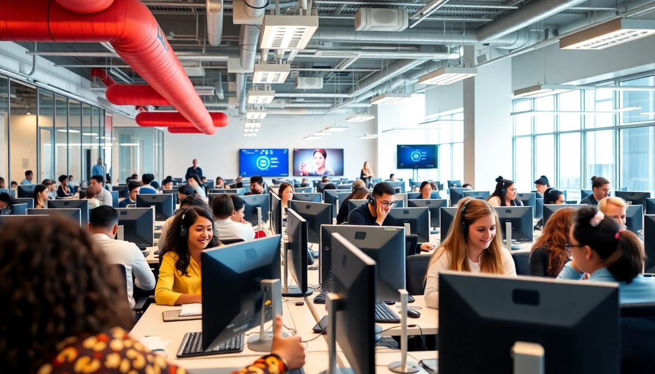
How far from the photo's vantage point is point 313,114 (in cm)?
2027

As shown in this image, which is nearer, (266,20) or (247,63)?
(266,20)

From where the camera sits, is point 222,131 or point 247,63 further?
point 222,131

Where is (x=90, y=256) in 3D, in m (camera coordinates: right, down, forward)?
(-0.53, 0.16, 1.21)

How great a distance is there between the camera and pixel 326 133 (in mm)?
18469

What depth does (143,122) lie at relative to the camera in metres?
15.6

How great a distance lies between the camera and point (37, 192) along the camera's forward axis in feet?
24.0

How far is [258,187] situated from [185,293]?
5.86 metres

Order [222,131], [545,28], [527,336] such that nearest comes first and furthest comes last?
[527,336], [545,28], [222,131]

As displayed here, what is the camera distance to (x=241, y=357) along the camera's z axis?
2439 millimetres

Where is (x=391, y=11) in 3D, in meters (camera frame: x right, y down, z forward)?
(0.90, -2.48, 7.62)

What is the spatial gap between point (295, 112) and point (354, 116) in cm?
563

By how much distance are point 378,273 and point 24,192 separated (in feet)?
30.4

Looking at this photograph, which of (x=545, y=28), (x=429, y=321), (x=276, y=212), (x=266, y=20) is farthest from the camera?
(x=545, y=28)

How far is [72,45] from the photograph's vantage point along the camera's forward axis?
10.8m

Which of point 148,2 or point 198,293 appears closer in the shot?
point 198,293

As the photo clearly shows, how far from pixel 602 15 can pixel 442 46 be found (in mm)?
2769

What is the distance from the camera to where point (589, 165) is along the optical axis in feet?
40.1

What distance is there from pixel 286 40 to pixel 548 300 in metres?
4.07

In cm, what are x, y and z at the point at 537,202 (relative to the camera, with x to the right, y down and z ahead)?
(328, 24, 845)

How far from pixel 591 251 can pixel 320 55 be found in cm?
771

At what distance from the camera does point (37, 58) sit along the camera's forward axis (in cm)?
1091

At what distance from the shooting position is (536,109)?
40.5 ft
